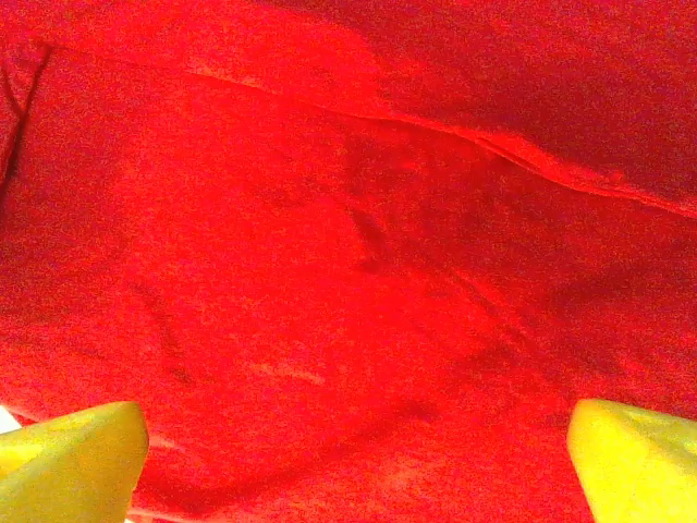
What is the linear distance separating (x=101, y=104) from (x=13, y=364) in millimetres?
153

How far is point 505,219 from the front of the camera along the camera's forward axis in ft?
0.596

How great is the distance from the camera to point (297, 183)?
0.201 meters

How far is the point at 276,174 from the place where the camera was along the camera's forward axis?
0.669 feet

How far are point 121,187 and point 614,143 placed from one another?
233mm

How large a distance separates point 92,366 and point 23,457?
0.183 meters

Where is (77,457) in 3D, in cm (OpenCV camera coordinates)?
(-4.7, 3.3, 7.3)

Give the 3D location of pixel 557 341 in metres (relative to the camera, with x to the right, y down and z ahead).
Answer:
(0.086, 0.031, 0.175)

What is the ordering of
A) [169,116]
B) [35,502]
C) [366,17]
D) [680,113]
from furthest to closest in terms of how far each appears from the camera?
[169,116]
[366,17]
[680,113]
[35,502]

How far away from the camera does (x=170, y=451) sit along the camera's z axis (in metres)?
0.213

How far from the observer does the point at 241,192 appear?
207 millimetres

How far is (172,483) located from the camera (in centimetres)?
20.7

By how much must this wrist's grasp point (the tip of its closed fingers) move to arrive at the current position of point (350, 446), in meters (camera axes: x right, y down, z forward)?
(-0.001, 0.048, 0.102)

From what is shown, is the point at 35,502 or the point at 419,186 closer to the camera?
the point at 35,502

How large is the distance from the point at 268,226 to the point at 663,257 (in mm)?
168

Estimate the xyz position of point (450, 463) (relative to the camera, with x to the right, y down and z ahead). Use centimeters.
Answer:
(4.4, 8.6, 18.4)

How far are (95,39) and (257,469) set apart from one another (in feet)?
0.810

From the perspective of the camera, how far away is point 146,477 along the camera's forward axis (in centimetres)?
20.9

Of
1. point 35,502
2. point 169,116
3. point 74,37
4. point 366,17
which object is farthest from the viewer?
point 74,37

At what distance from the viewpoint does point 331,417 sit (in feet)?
0.652

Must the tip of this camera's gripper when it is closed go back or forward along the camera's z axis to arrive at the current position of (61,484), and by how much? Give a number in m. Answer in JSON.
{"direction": "back", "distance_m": 0.024}

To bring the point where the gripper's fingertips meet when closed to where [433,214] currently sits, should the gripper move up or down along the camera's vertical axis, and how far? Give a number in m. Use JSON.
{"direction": "up", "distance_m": 0.057}

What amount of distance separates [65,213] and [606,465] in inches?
10.34

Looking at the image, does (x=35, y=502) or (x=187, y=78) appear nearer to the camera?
(x=35, y=502)

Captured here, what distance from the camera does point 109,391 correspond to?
0.227 m

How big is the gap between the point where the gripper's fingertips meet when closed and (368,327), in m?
0.101

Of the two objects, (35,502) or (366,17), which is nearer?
(35,502)
